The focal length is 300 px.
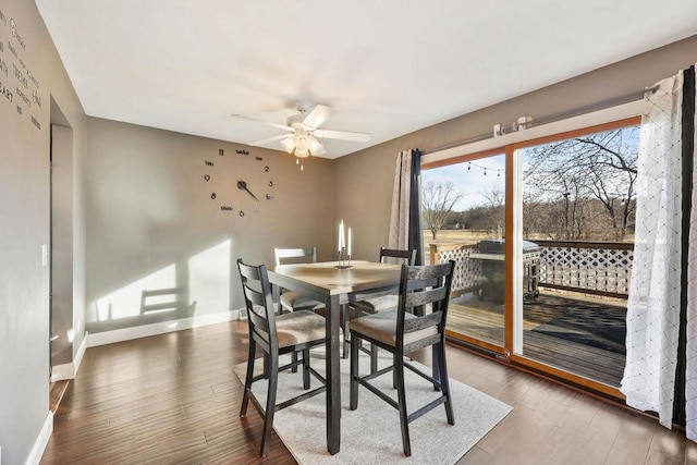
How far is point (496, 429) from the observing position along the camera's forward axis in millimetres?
1911

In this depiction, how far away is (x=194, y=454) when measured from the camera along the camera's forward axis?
1705 mm

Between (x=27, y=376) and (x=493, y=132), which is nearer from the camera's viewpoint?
(x=27, y=376)

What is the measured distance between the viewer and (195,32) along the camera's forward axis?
184cm

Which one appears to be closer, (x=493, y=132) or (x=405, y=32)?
(x=405, y=32)

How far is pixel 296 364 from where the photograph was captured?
92.1 inches

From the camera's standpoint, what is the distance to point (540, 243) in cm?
289

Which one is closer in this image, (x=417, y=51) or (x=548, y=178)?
(x=417, y=51)

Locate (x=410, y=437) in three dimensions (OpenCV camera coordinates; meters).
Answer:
(0.37, 1.24, 1.82)

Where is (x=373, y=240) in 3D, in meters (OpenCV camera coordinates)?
(0.36, 0.11, 4.38)

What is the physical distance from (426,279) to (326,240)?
3.37 metres

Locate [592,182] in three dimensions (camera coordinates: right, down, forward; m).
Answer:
(2.08, -0.43, 2.57)

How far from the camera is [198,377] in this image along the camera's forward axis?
259 centimetres

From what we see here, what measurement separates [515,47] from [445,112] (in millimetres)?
1133

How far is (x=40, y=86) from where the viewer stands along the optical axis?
1744 mm

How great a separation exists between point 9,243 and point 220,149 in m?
2.91

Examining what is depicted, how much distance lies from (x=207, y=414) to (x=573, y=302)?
11.3ft

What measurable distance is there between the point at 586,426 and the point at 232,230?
404 centimetres

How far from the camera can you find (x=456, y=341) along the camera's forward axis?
10.8 ft

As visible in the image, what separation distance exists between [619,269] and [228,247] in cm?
431

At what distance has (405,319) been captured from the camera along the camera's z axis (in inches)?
71.4

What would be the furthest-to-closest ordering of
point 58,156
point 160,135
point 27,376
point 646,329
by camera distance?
point 160,135 > point 58,156 > point 646,329 > point 27,376

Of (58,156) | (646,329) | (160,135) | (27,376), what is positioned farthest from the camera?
(160,135)
